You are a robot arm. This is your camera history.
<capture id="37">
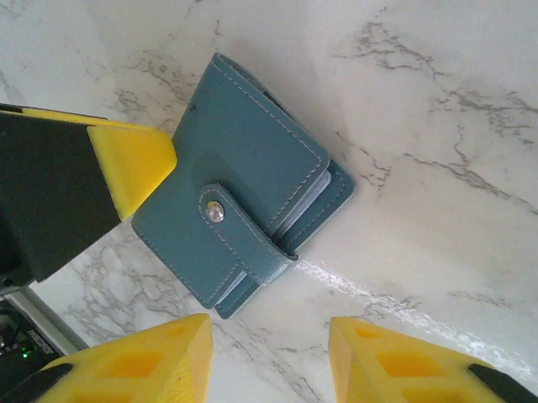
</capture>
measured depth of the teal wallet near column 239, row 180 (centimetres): 14.0
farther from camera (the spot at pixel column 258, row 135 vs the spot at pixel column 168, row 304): spot at pixel column 168, row 304
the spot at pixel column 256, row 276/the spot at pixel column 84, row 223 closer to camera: spot at pixel column 84, row 223
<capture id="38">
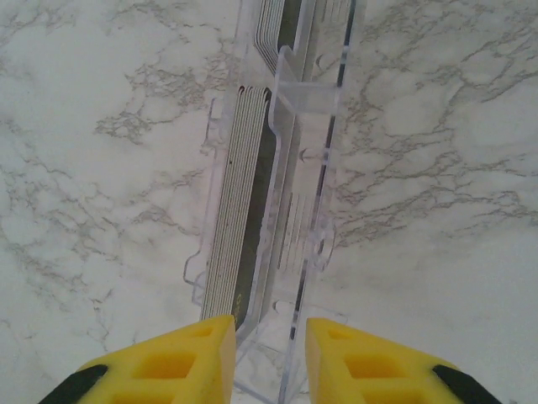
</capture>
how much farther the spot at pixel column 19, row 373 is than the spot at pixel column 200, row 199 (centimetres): 9.0
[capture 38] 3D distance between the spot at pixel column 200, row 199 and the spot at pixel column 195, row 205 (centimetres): 0.6
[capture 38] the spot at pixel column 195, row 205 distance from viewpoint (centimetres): 23.7
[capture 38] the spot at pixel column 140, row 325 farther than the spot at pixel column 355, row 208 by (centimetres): 6.9
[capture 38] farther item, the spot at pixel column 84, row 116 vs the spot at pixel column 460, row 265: spot at pixel column 84, row 116
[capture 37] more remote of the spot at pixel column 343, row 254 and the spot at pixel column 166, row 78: spot at pixel column 166, row 78
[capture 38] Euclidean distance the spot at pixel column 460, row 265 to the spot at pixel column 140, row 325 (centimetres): 22.7
